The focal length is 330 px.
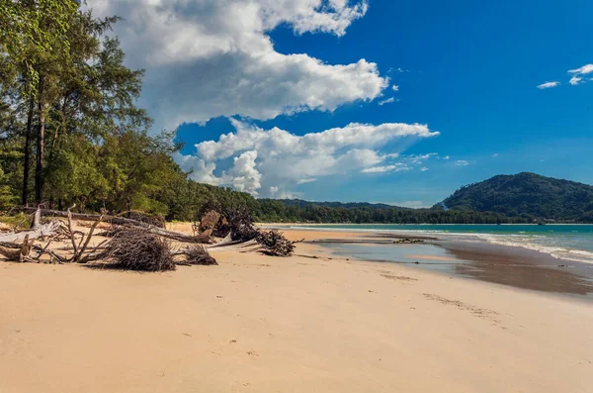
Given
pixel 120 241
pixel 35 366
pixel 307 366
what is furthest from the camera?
pixel 120 241

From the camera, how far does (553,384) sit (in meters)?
3.53

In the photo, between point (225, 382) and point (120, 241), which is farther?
point (120, 241)

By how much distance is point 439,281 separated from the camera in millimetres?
9812

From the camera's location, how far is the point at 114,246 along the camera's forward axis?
25.1 ft

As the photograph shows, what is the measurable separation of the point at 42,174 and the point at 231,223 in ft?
35.7

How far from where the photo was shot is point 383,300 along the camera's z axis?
21.6ft

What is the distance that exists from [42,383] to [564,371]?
17.2ft

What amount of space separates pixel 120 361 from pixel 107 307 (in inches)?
70.7

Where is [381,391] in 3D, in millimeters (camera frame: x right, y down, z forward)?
(734, 1690, 2869)

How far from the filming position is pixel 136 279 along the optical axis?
643cm

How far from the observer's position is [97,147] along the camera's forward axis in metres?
22.0

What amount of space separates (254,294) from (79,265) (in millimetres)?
4409

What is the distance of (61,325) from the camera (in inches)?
139

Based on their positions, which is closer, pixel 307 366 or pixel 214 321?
pixel 307 366

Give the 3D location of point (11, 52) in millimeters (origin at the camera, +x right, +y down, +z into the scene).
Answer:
(-7292, -3665, 8453)

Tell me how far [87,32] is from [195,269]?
18.4 meters

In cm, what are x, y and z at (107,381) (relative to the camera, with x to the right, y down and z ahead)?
(-141, 138, 246)

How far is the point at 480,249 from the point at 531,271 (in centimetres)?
1075

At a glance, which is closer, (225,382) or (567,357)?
(225,382)

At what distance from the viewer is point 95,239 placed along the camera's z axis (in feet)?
43.3

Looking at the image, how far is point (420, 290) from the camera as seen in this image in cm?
810

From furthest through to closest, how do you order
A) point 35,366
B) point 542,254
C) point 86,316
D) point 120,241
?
point 542,254
point 120,241
point 86,316
point 35,366
